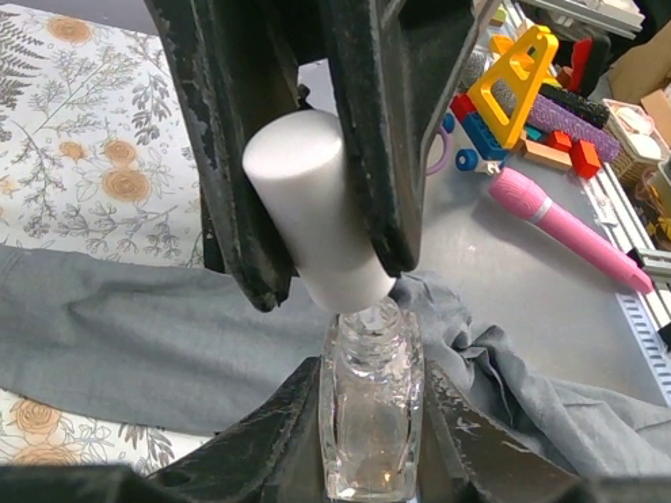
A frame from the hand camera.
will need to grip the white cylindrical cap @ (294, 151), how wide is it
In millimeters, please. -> 12 millimeters.
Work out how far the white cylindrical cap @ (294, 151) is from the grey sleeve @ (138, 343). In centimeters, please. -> 35.6 centimeters.
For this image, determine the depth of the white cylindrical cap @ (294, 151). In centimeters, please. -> 8.1 centimeters.
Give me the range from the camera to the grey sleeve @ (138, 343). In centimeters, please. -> 39.8 centimeters.
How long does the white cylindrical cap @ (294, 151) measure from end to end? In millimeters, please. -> 34 millimeters.
